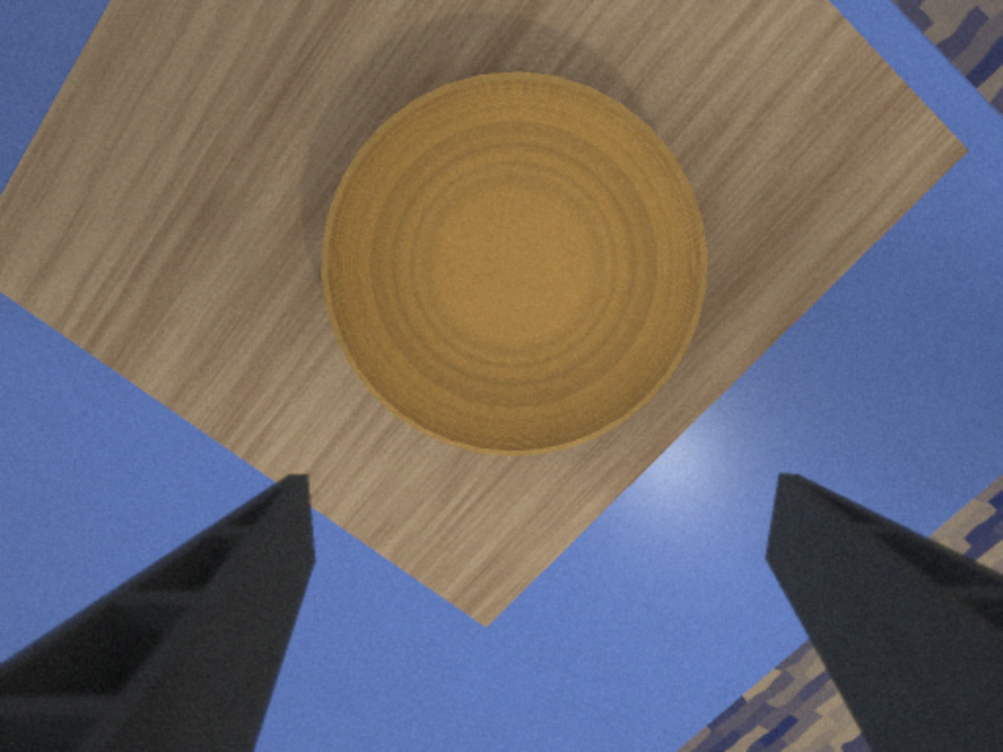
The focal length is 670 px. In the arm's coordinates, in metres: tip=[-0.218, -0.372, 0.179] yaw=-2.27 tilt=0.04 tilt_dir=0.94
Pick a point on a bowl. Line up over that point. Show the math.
Bowl: at (514, 263)
Spot straight below the gripper: (521, 257)
Error right in the picture ≈ -0.004 m
Error up in the picture ≈ -0.003 m
Picture right, in the arm's axes = (cos(yaw), sin(yaw)) = (cos(-2.27), sin(-2.27)) = (-0.644, -0.765)
Picture up, in the arm's axes = (-sin(yaw), cos(yaw)) = (0.765, -0.644)
Move = error right × picture right + error up × picture up = -0.004 × (-0.644, -0.765) + (-0.003) × (0.765, -0.644) = (0.000, 0.005) m
Target = tip + move = (-0.218, -0.372) + (0.000, 0.005) = (-0.218, -0.367) m
Length of the move = √(0.000² + 0.005²) = 0.005 m
Lined up before the move (within 0.02 m)? 0.005 < 0.02, so yes
